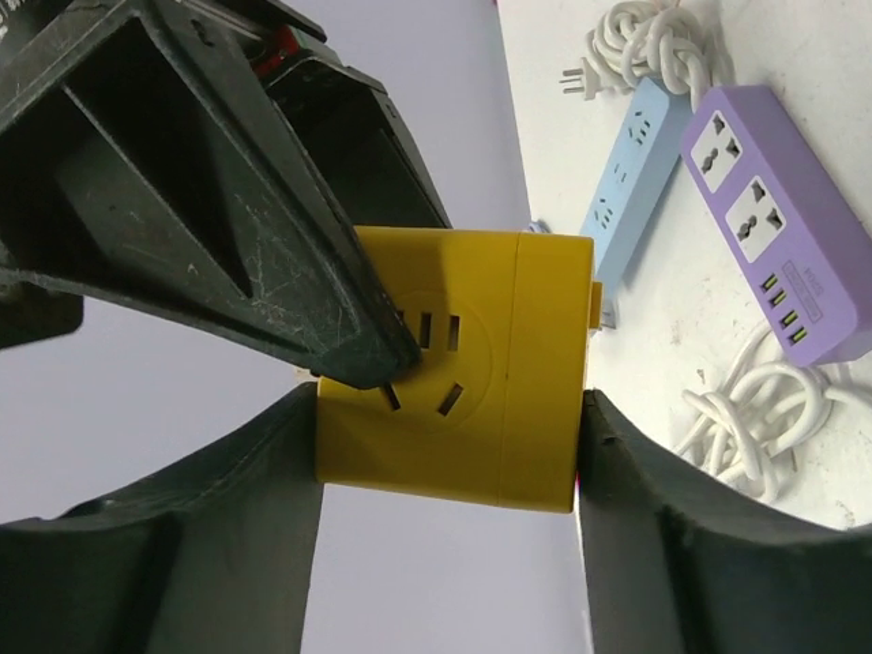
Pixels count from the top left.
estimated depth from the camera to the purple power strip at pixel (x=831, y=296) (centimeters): 26.2
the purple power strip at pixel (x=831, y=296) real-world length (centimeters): 16.1
